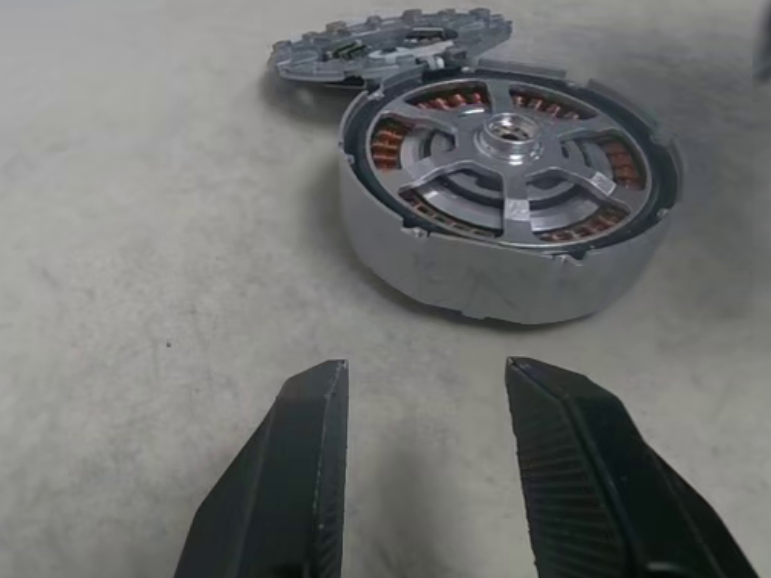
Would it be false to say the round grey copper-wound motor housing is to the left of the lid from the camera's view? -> yes
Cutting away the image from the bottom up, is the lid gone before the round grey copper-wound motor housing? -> no
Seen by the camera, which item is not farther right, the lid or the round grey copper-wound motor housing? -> the lid
